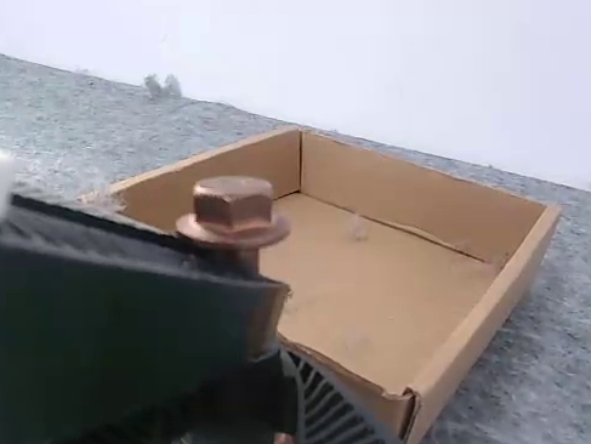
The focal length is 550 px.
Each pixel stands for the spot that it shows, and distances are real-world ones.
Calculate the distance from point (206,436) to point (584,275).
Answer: 0.266 metres.
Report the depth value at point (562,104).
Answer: 0.407 metres.
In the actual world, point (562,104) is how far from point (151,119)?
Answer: 0.328 metres.
